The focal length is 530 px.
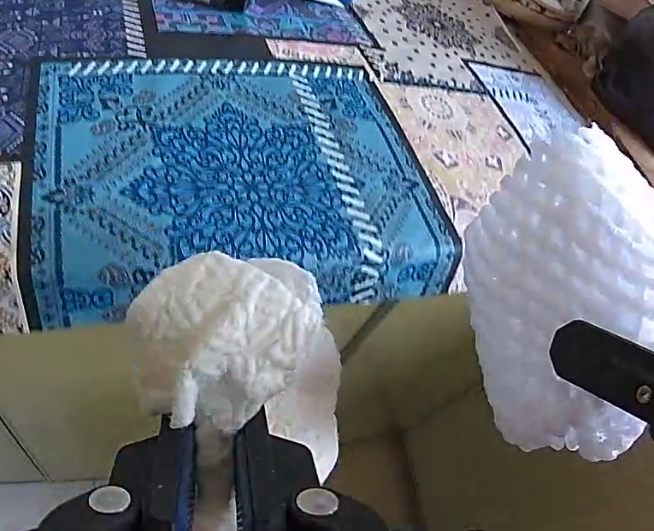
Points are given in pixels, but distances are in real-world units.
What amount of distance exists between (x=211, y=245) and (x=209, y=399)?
6.35 inches

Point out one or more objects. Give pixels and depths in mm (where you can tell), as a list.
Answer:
- worktop (79, 160): 267 mm
- foam net (578, 297)

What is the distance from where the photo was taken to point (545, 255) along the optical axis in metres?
0.157

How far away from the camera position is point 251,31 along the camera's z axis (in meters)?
0.392

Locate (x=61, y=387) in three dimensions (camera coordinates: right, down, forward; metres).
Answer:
(-0.220, 0.105, 0.393)

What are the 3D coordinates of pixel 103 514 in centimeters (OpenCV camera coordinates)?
(-3.2, 3.8, 6.7)

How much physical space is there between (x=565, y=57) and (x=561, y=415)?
0.556 m

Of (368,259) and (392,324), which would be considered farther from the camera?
(392,324)

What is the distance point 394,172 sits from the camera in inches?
13.62

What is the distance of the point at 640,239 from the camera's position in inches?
5.68

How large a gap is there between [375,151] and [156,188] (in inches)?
6.01

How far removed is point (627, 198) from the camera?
0.491 feet

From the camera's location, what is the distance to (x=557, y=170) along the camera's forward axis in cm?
15.5

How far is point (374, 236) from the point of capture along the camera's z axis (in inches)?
11.99

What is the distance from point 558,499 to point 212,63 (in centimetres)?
68.0

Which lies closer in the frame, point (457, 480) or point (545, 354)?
point (545, 354)

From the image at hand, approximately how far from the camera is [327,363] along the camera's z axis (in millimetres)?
134
